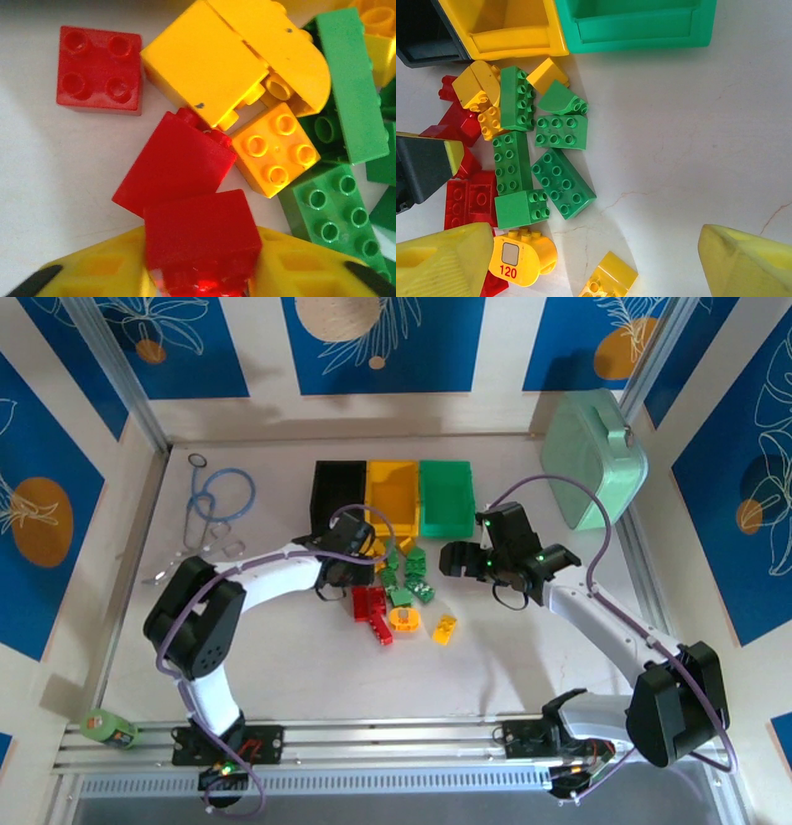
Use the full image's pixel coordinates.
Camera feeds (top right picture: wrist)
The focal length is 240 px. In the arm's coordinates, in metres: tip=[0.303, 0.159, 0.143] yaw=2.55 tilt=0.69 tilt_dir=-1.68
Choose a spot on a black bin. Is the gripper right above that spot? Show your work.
Black bin: pixel (420, 52)
Spot straight below the gripper: (648, 204)
Gap right in the picture ≈ -0.269 m
Gap up in the picture ≈ 0.176 m
Picture right, in the arm's axes = (cos(yaw), sin(yaw)) = (cos(2.55), sin(2.55)) = (-0.830, 0.558)
Picture up, in the arm's axes = (-sin(yaw), cos(yaw)) = (-0.558, -0.830)
Move = gap right · picture right + gap up · picture up = -0.269 · (-0.830, 0.558) + 0.176 · (-0.558, -0.830) = (0.125, -0.296) m
Goal = tip + move = (0.303, 0.159) + (0.125, -0.296) = (0.428, -0.137) m
Length of the move = √(0.125² + (-0.296)²) = 0.321 m
Lined up (within 0.02 m)? 0.321 ≥ 0.02, so no
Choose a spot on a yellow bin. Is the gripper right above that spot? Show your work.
Yellow bin: pixel (513, 44)
Spot straight below the gripper: (648, 204)
Gap right in the picture ≈ -0.123 m
Gap up in the picture ≈ 0.155 m
Picture right, in the arm's axes = (cos(yaw), sin(yaw)) = (cos(2.55), sin(2.55)) = (-0.830, 0.558)
Picture up, in the arm's axes = (-sin(yaw), cos(yaw)) = (-0.558, -0.830)
Move = gap right · picture right + gap up · picture up = -0.123 · (-0.830, 0.558) + 0.155 · (-0.558, -0.830) = (0.016, -0.197) m
Goal = tip + move = (0.303, 0.159) + (0.016, -0.197) = (0.319, -0.038) m
Length of the move = √(0.016² + (-0.197)²) = 0.198 m
Lined up (within 0.02 m)? 0.198 ≥ 0.02, so no
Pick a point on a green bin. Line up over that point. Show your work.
Green bin: pixel (637, 39)
Spot straight below the gripper: (648, 204)
Gap right in the picture ≈ 0.001 m
Gap up in the picture ≈ 0.135 m
Picture right, in the arm's axes = (cos(yaw), sin(yaw)) = (cos(2.55), sin(2.55)) = (-0.830, 0.558)
Picture up, in the arm's axes = (-sin(yaw), cos(yaw)) = (-0.558, -0.830)
Move = gap right · picture right + gap up · picture up = 0.001 · (-0.830, 0.558) + 0.135 · (-0.558, -0.830) = (-0.076, -0.111) m
Goal = tip + move = (0.303, 0.159) + (-0.076, -0.111) = (0.227, 0.048) m
Length of the move = √((-0.076)² + (-0.111)²) = 0.135 m
Lined up before the move (within 0.02 m)? 0.135 ≥ 0.02, so no
